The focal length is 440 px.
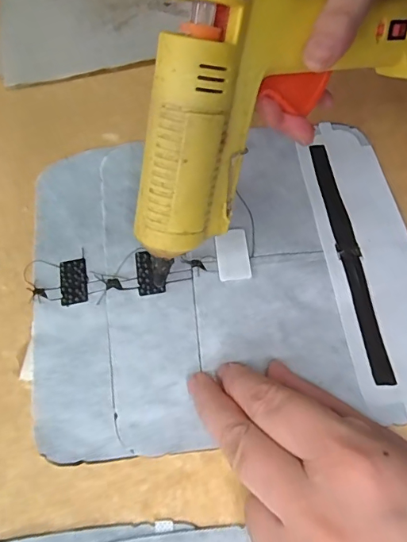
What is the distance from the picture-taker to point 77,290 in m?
0.27

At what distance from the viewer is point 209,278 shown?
267 millimetres

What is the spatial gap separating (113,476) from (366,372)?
0.14 m

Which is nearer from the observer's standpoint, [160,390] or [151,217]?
[151,217]

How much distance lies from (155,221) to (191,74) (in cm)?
7.4

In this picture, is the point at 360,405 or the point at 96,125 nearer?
the point at 360,405

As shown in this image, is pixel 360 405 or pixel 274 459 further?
pixel 360 405

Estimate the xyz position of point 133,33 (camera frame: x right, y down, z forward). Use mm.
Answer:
(-61, -206, 356)

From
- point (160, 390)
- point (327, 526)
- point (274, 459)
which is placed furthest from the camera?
point (160, 390)

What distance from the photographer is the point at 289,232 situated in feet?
0.91

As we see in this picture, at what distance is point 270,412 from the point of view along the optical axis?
0.641ft

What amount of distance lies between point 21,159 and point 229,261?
0.571ft

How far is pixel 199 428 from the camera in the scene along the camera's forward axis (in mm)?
237

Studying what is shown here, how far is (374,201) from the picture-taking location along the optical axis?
287 millimetres

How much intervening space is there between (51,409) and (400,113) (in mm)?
303

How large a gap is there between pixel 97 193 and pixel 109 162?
24 millimetres

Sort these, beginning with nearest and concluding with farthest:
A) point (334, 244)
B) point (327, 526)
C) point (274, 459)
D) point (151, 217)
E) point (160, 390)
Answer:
point (327, 526) → point (274, 459) → point (151, 217) → point (160, 390) → point (334, 244)

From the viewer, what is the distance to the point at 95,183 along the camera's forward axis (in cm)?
30.0

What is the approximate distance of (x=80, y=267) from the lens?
27.4 centimetres

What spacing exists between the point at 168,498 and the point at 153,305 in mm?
95

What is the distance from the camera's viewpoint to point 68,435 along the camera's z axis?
0.24 meters

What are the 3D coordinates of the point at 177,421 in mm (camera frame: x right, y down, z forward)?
(-14, 74, 238)

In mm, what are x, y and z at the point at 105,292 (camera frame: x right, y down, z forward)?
(-59, 11, 266)
